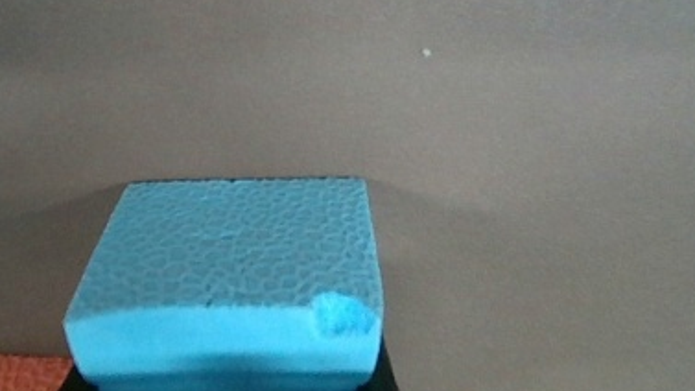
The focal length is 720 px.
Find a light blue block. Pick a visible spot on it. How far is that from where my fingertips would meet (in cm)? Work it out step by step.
Where the fingertips would meet: at (237, 354), depth ≈ 16.4 cm
Light blue block: at (225, 323), depth ≈ 11.8 cm
Ahead = object depth - fingertip depth = 11.8 - 16.4 = -4.6 cm
Right of the fingertips ≈ 0.1 cm
Down from the fingertips ≈ -2.2 cm
Straight-line distance = sqrt(ahead^2 + right^2 + down^2) = sqrt((-4.6)^2 + 0.1^2 + (-2.2)^2) = 5.1 cm
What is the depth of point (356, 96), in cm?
17.0
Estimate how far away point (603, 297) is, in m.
0.18
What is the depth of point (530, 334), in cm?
18.6
